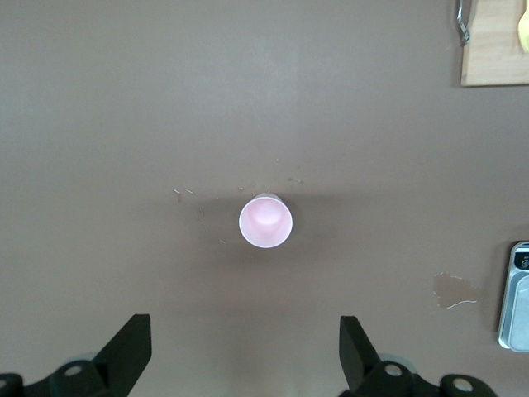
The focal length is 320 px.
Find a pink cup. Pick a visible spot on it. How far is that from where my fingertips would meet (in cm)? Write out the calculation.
Where the fingertips would meet: at (246, 323), depth ≈ 16.4 cm
Pink cup: at (265, 219), depth ≈ 53.3 cm
Forward = object depth − fingertip depth = 53.3 − 16.4 = 36.9 cm
Right of the fingertips ≈ 0.8 cm
Down from the fingertips ≈ -3.3 cm
Distance = √(forward² + right² + down²) = √(36.9² + 0.8² + (-3.3)²) = 37.1 cm
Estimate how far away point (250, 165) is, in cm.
52.5
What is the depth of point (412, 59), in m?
0.486
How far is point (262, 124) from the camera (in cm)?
51.0
